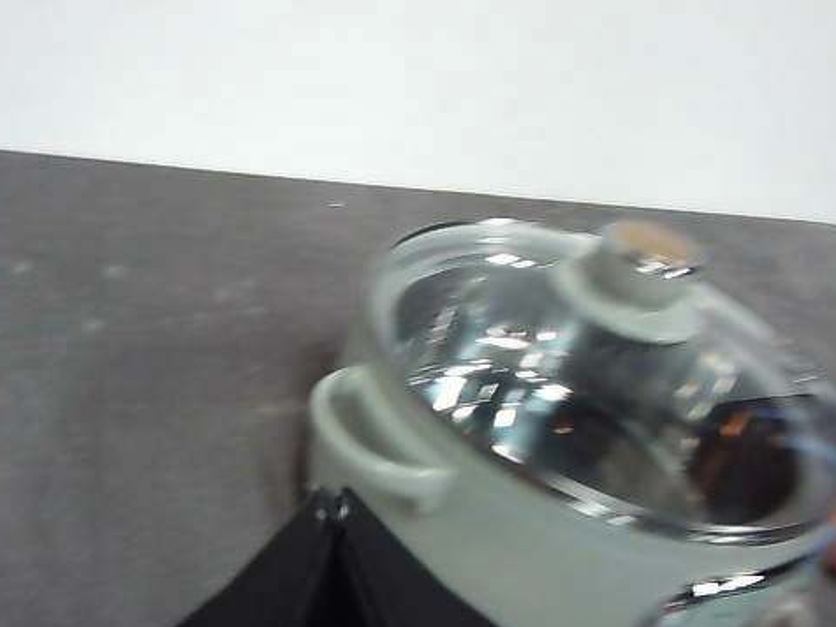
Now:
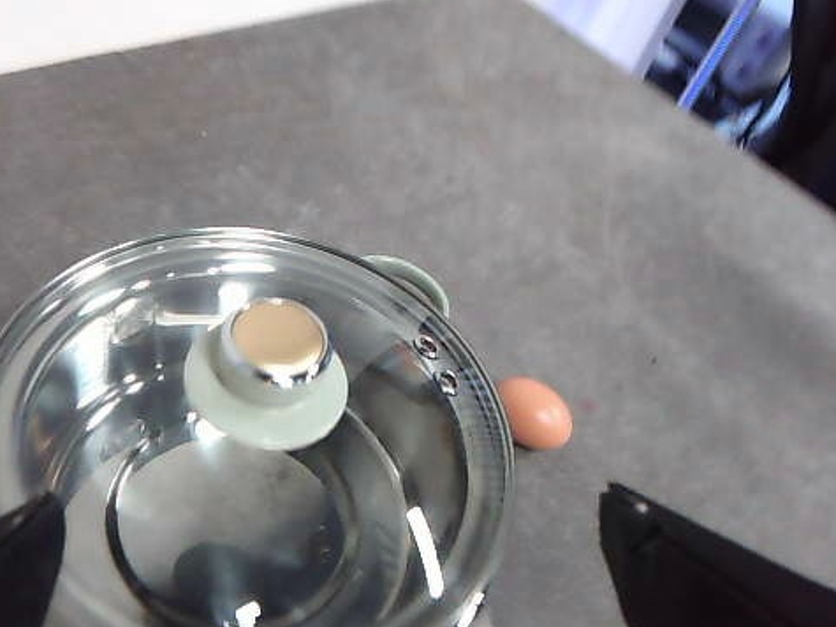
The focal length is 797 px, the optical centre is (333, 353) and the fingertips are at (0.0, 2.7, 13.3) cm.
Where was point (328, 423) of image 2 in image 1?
[676, 331]
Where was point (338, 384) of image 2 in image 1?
[693, 316]
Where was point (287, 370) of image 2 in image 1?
[657, 264]
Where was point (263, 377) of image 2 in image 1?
[630, 261]
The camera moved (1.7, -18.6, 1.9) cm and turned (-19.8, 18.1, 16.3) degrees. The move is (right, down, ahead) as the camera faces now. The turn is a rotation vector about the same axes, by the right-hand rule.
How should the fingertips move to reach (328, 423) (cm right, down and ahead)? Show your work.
Same point in image 1: (676, 331)
Lens distortion: small
Without the rotation = (676, 331) rotated by (19.8, -18.1, -16.3) degrees = (364, -8)
Disparity in y = -8 - 423 = -431 px
Pixels from centre = -8 - 353 = -361 px
Depth = (focal length * move down - pixels from centre * move ahead) / disparity = (797 * (-18.6) - (-361) * 1.9) / (-431) = (-14824.2 - (-685.9)) / (-431) = -14138.3 / (-431) = 32.8 cm
Right of the camera = (x - centre x) * depth / focal length = (328 - 333) * 32.8 / 797 = -0.2 cm
Down from the camera = (y - centre y) * depth / focal length = (423 - 353) * 32.8 / 797 = 2.9 cm
Offset = (right, down, depth) - fingertips = (-0.2, 2.9, 32.8) - (0.0, 2.7, 13.3) = (-0.2, 0.2, 19.5) cm
Is that point where the fingertips would close? no
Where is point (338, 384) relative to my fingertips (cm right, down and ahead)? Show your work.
Same point in image 1: (693, 316)
Lens distortion: small
Without the rotation = (693, 316) rotated by (19.8, -18.1, -16.3) degrees = (376, -28)
Disparity in y = -28 - 384 = -412 px
Pixels from centre = -28 - 353 = -381 px
Depth = (focal length * move down - pixels from centre * move ahead) / disparity = (797 * (-18.6) - (-381) * 1.9) / (-412) = (-14824.2 - (-723.9)) / (-412) = -14100.3 / (-412) = 34.2 cm
Right of the camera = (x - centre x) * depth / focal length = (338 - 333) * 34.2 / 797 = 0.2 cm
Down from the camera = (y - centre y) * depth / focal length = (384 - 353) * 34.2 / 797 = 1.3 cm
Offset = (right, down, depth) - fingertips = (0.2, 1.3, 34.2) - (0.0, 2.7, 13.3) = (0.2, -1.4, 20.9) cm
Is that point where the fingertips would close? no
